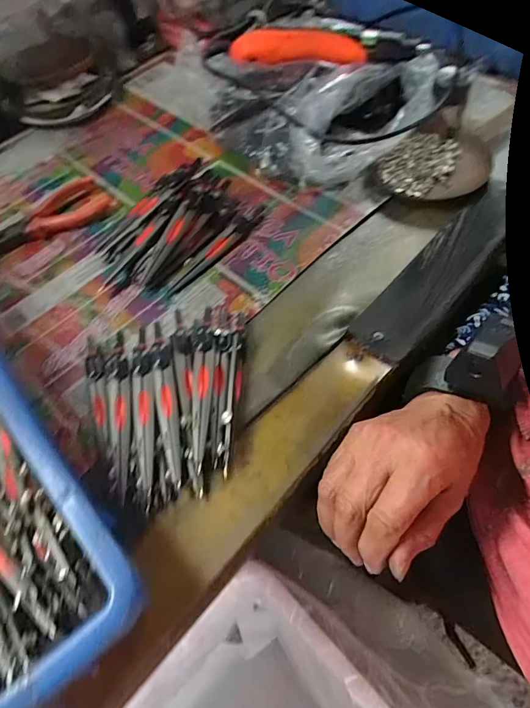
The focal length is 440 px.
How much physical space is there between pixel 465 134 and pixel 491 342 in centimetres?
29.7

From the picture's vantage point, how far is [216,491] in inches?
11.59

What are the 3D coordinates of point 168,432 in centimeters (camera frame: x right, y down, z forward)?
(-6.6, 5.4, 30.2)

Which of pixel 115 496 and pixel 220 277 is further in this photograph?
pixel 220 277

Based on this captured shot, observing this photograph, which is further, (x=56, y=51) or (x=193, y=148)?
(x=56, y=51)

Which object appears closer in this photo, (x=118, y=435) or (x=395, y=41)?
(x=118, y=435)

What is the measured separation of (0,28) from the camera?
0.55 meters

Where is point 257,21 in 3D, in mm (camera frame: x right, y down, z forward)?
(-10, -481, 636)

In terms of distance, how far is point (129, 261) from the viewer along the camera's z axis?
40.4cm

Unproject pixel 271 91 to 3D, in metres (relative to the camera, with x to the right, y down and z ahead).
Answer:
(0.007, -0.296, 0.496)

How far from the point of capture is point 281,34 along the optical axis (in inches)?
19.78

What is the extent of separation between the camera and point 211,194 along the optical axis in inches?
16.58

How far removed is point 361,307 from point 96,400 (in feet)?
0.73

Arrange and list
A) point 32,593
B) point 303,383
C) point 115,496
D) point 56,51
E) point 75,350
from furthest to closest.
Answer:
point 56,51 → point 75,350 → point 303,383 → point 115,496 → point 32,593

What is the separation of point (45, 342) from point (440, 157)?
0.41 m

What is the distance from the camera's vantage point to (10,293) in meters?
0.41

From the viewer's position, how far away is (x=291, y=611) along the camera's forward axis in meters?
0.36

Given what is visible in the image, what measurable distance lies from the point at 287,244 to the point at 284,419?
0.17 meters

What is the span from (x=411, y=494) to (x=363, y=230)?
0.26m

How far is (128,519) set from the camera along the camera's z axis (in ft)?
0.94

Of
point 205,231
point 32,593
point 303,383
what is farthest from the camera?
point 205,231

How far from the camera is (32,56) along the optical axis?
57.3 cm

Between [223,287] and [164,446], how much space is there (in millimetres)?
154
